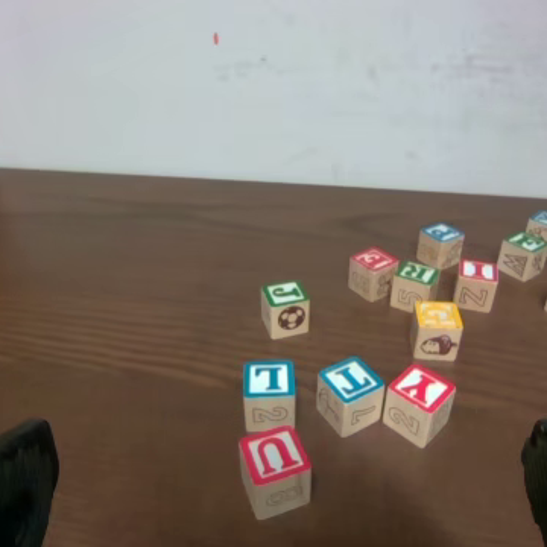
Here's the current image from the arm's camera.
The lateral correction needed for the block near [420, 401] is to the right.
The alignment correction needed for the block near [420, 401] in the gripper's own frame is 3.0in right and 4.6in down.
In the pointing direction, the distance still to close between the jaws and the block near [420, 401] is 5.9in.
